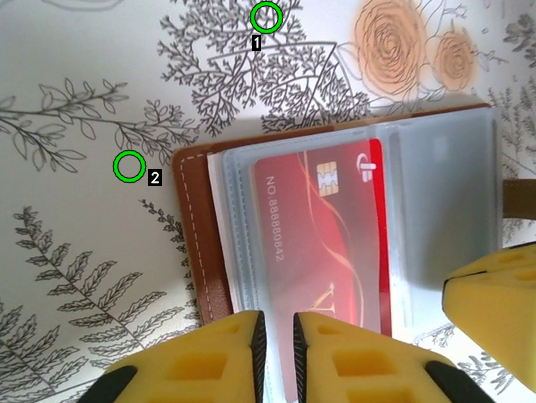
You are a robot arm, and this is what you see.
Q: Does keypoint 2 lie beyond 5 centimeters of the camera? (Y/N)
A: Y.
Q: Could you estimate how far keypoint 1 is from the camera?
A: The range from the camera to keypoint 1 is 11.2 centimeters.
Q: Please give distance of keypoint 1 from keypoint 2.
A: A straight line from keypoint 1 to keypoint 2 would be 6.5 centimeters long.
